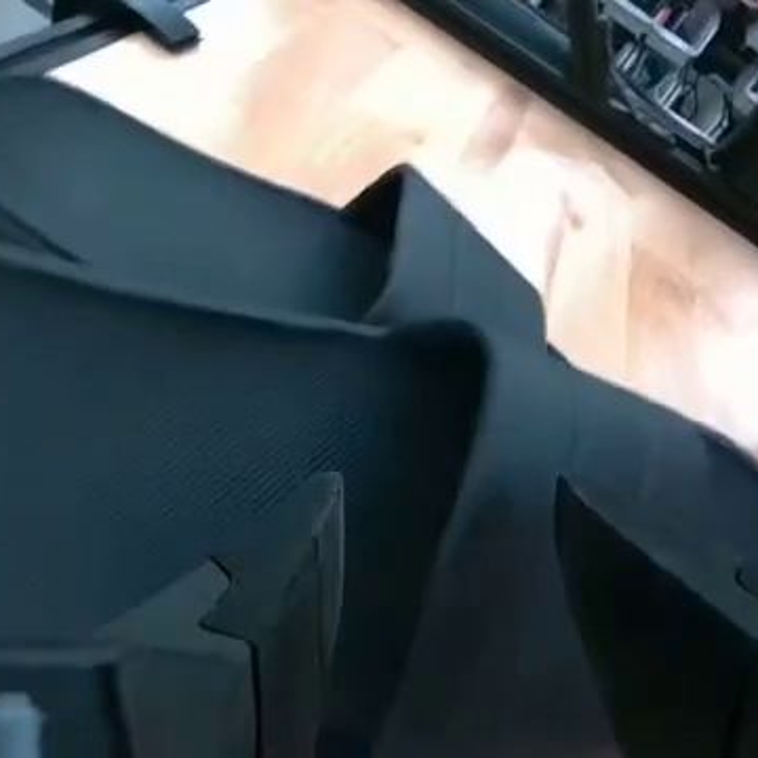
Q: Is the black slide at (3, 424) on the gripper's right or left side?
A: left
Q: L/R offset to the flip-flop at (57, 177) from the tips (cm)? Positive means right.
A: -10.9
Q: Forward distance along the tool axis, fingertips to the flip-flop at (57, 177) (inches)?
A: 4.6
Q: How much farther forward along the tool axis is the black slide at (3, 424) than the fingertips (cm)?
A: 2.4
